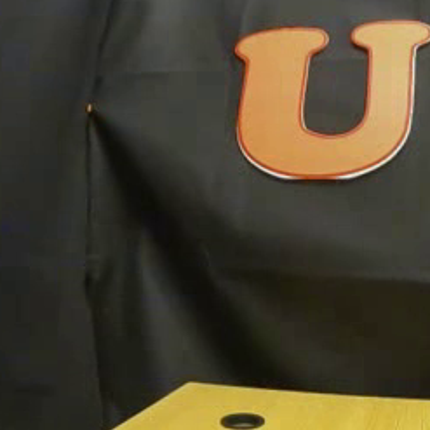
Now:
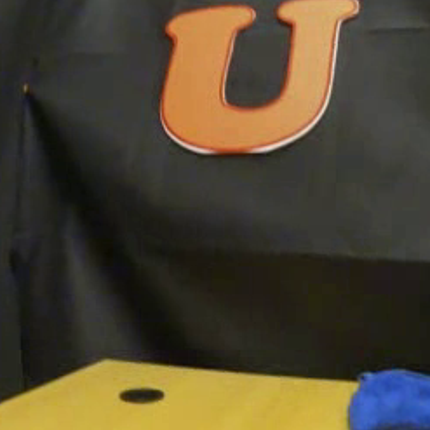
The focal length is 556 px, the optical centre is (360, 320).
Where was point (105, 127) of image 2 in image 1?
[179, 150]
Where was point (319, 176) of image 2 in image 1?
[402, 203]
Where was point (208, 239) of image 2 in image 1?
[292, 263]
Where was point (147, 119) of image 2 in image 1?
[223, 143]
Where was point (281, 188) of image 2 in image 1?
[364, 215]
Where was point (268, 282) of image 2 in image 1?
[355, 306]
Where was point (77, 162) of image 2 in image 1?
[150, 184]
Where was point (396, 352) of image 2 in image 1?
out of view
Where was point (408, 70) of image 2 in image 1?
out of view
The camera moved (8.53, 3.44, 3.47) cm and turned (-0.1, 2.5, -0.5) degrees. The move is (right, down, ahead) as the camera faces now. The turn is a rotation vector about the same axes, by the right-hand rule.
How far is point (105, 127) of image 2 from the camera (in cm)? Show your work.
Match in image 1: (179, 150)
Lens distortion: too large to triangulate
Estimated depth ~ 80.2 cm
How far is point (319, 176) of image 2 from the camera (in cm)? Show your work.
Match in image 1: (402, 203)
Lens distortion: too large to triangulate
Estimated depth ~ 74.5 cm
